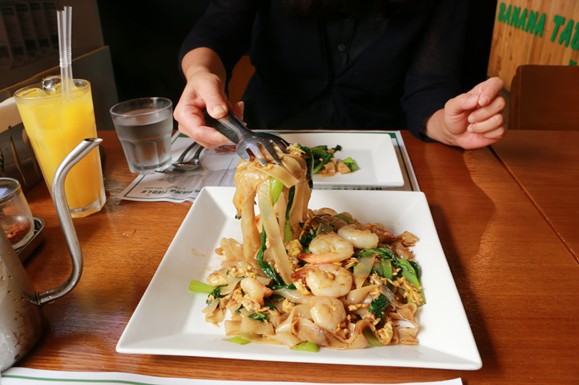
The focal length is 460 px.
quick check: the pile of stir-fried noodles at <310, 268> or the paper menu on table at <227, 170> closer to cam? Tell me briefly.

I'd say the pile of stir-fried noodles.

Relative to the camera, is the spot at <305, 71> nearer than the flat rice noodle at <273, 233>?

no

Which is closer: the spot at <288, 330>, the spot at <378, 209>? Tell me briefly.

The nearer one is the spot at <288, 330>.

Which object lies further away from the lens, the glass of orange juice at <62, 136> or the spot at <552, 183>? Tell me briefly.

The farther one is the spot at <552, 183>.

